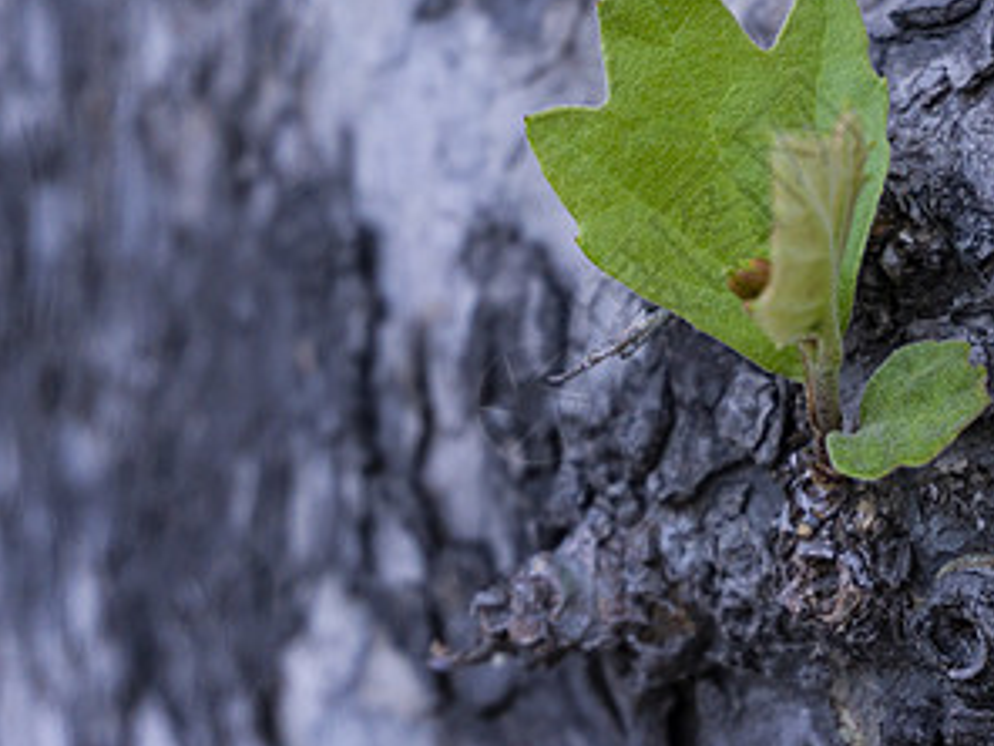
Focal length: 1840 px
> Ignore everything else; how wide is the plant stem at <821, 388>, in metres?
0.004 meters
